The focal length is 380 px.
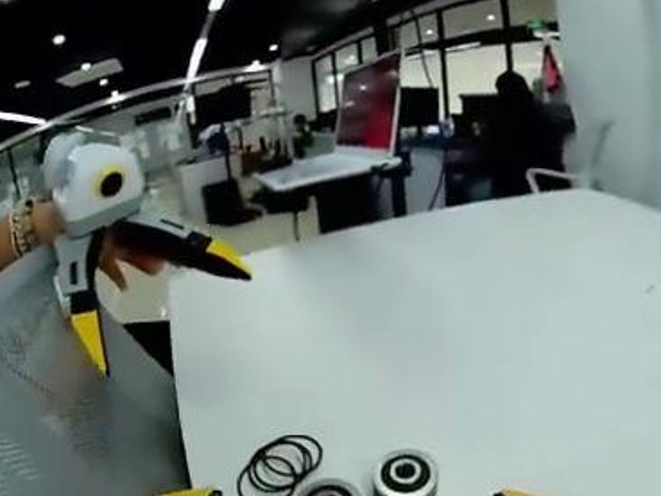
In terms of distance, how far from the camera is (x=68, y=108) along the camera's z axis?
4176mm

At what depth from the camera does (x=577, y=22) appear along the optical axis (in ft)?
5.305

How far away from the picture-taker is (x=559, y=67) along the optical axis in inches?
74.96

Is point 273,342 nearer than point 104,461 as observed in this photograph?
No

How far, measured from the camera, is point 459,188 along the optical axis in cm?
204.2

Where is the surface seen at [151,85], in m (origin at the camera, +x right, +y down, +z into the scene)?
(-2.547, -2.401, 4.632)

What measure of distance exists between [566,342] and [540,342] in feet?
0.098

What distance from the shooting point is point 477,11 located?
3.051 meters

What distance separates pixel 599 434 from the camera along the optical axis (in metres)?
0.204

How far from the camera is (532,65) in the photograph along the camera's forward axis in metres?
2.680

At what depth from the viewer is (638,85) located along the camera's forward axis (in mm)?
1343

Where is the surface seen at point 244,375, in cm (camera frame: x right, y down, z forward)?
(-8.2, 11.7, 33.4)

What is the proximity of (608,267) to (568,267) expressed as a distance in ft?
0.236

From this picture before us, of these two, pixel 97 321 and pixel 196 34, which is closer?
pixel 97 321

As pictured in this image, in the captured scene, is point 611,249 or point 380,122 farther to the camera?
point 380,122

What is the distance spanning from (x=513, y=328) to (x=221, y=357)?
0.995 ft

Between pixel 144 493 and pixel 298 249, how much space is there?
0.470m

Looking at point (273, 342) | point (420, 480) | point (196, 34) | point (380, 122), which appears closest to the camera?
point (420, 480)

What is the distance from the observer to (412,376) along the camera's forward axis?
1.001 feet

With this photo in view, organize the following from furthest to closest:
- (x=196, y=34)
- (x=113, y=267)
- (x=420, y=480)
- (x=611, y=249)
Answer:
(x=196, y=34) > (x=611, y=249) > (x=113, y=267) > (x=420, y=480)

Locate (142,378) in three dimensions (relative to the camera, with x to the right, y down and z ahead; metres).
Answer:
(-0.178, 0.114, 0.306)

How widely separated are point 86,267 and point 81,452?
0.439 feet

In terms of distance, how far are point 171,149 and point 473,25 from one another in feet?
12.820
